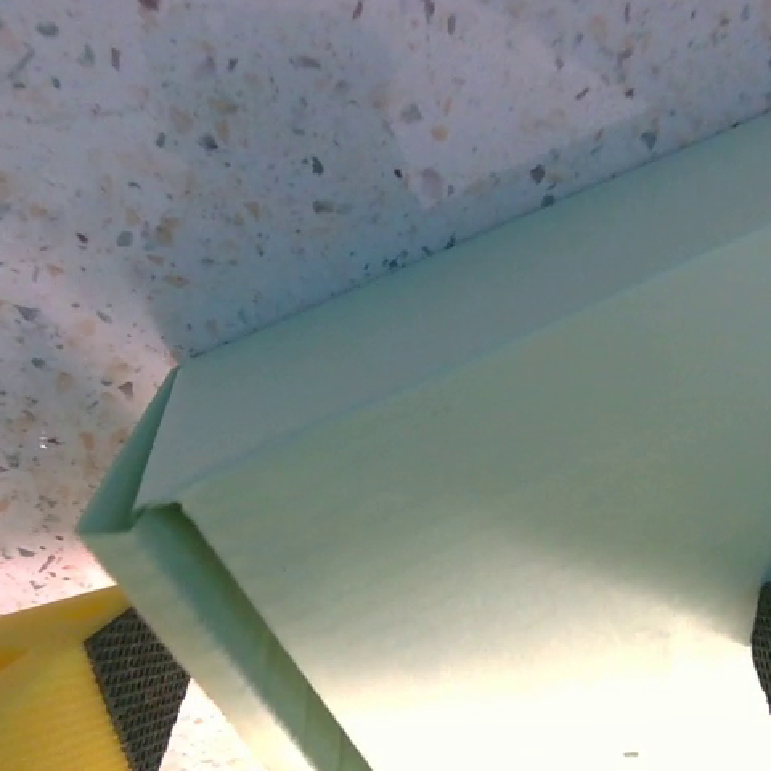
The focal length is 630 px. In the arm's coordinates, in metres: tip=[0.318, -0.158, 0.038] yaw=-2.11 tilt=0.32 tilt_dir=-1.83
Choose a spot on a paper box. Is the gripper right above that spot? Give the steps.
Paper box: pixel (460, 521)
Where the gripper would land: (474, 614)
Gap right in the image ≈ -0.006 m
Gap up in the image ≈ 0.027 m
Image right, in the arm's axes = (cos(yaw), sin(yaw)) = (cos(-2.11), sin(-2.11)) = (-0.513, -0.858)
Image up, in the arm's axes = (-sin(yaw), cos(yaw)) = (0.858, -0.513)
Move = gap right × image right + gap up × image up = -0.006 × (-0.513, -0.858) + 0.027 × (0.858, -0.513) = (0.026, -0.009) m
Target = tip + move = (0.318, -0.158) + (0.026, -0.009) = (0.344, -0.167) m
Distance to move = √(0.026² + (-0.009)²) = 0.028 m
Lined up (within 0.02 m)? 0.028 ≥ 0.02, so no
